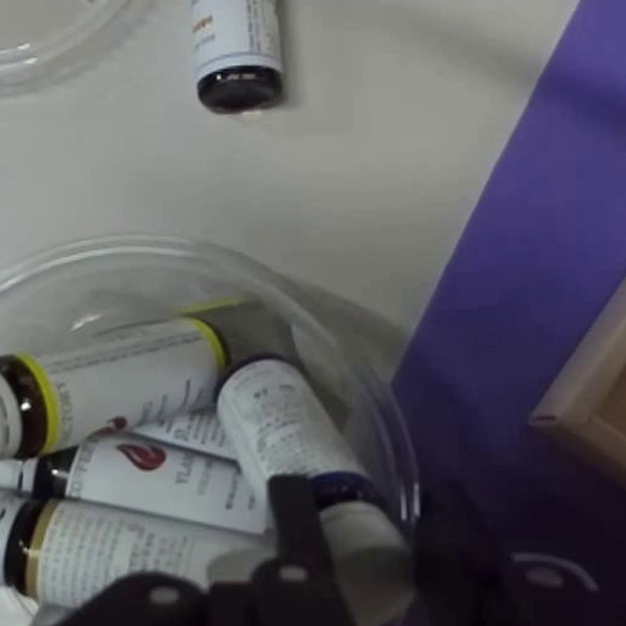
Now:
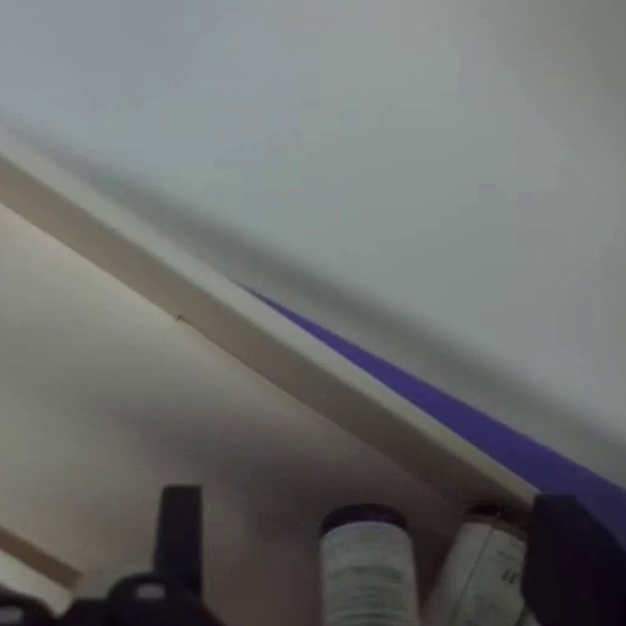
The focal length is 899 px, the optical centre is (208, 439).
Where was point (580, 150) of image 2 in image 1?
out of view
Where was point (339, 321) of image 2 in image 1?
out of view
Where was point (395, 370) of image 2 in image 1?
out of view
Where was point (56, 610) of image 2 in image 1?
on the gripper
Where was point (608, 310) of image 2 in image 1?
out of view
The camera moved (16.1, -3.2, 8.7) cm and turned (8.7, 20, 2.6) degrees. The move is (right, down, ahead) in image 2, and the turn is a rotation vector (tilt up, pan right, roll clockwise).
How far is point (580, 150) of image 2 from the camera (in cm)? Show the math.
Same point in image 1: out of view, so can't triangulate
Depth by eye ≈ 30.6 cm
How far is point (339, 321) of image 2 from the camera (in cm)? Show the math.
Same point in image 1: out of view, so can't triangulate
Depth by eye ≈ 26.7 cm
